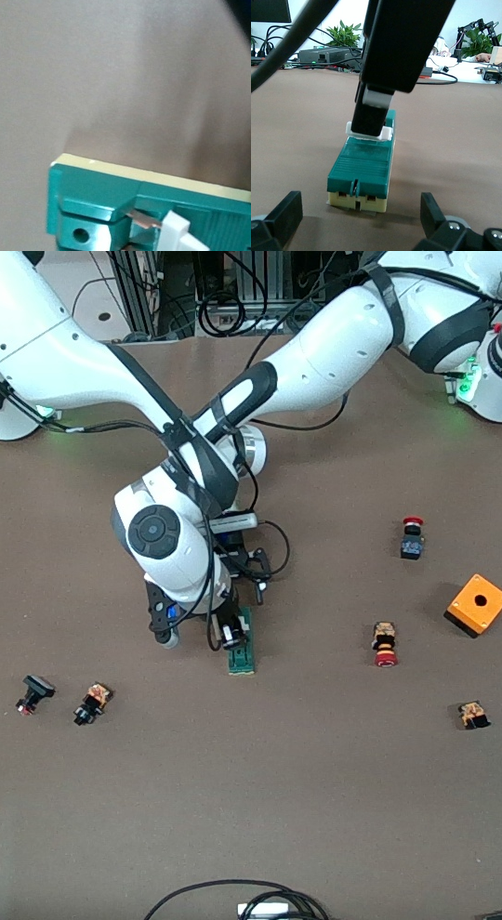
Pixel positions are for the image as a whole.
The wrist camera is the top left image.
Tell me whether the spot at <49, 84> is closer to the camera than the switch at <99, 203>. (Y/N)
N.
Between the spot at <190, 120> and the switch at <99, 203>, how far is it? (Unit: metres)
Roughly 0.069 metres.
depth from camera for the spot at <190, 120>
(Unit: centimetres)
Roughly 18.6 centimetres.
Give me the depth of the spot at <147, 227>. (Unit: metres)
Roughly 0.161 metres.
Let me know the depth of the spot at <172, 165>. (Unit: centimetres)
Roughly 19.5 centimetres.
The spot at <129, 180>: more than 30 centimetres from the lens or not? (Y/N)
N.
